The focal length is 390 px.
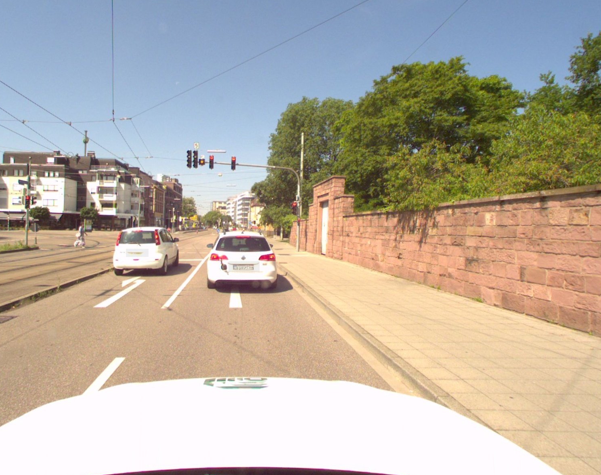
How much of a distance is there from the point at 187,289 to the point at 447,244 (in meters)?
6.06

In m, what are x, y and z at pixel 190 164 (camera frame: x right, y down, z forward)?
(-7.08, -4.53, 23.71)

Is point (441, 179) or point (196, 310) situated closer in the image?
point (196, 310)

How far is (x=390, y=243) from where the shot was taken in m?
12.4

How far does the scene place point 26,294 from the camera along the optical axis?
755 centimetres

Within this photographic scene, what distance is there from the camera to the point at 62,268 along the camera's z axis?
12175mm

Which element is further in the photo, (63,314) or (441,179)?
(441,179)

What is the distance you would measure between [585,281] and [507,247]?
1560 millimetres

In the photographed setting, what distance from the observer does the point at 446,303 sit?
7883 mm

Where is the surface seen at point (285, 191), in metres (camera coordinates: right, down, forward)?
(-1.74, -4.26, 36.69)

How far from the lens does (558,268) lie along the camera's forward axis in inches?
254

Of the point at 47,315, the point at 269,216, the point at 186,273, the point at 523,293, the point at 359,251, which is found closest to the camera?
the point at 47,315

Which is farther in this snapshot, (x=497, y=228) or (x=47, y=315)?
(x=497, y=228)

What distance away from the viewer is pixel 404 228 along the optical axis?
37.9ft

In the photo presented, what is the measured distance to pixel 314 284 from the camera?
1002 cm

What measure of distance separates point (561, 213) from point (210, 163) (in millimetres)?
20398

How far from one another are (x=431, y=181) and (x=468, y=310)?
13.7 feet

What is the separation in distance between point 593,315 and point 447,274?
11.5ft

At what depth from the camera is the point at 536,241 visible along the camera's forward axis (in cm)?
685

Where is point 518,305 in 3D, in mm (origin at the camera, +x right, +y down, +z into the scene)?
(3457, 1100, 7226)

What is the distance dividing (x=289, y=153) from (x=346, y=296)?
31.0 metres

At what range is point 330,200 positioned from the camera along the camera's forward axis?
63.9 ft

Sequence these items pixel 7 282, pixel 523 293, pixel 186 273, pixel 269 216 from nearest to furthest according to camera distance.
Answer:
pixel 523 293
pixel 7 282
pixel 186 273
pixel 269 216
